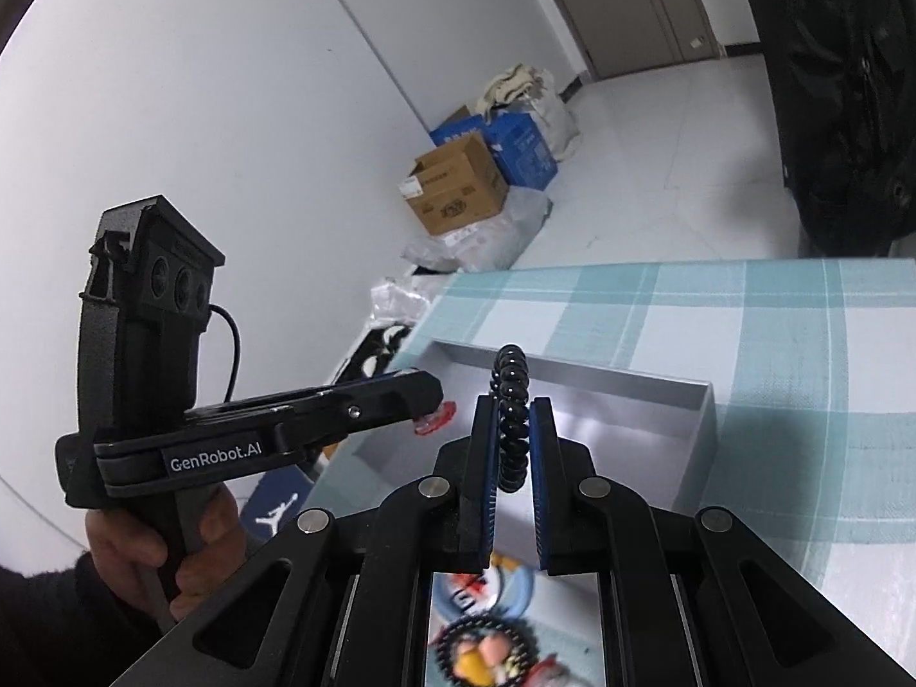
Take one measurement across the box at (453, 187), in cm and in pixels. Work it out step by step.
Real span ≈ 28.4 cm
Edge pixels: (413, 209), (495, 165)
Span in the image = √((495 − 413)² + (209 − 165)²) = 93 px
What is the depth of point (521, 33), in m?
1.722
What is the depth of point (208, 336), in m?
0.762
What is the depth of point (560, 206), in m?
1.280
